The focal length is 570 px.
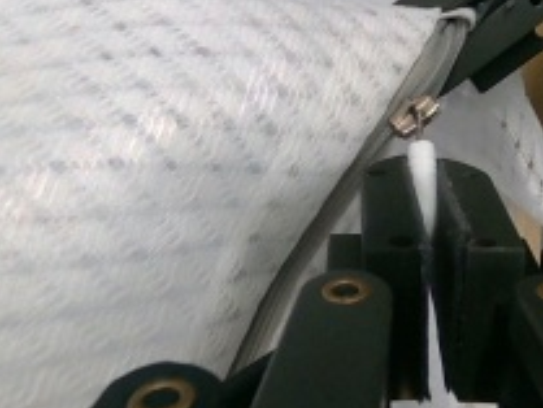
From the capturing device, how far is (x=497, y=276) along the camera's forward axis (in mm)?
77

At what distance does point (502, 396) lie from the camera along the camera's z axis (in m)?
0.080

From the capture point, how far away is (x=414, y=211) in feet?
0.310

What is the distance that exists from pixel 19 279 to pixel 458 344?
9.8 cm

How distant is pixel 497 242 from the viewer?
0.078 m

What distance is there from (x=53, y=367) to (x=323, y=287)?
0.080 m

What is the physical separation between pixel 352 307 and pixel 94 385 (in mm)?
82

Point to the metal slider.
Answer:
(411, 113)

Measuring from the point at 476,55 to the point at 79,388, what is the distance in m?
0.121

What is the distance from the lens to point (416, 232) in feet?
0.289

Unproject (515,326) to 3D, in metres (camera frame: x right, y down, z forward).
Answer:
(0.032, 0.016, 0.070)

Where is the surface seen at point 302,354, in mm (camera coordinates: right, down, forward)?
(4, 17, 65)

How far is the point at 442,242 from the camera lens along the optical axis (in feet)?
0.306

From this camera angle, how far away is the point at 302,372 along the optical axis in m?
0.063

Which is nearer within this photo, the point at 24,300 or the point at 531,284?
the point at 531,284

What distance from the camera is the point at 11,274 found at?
5.32 inches
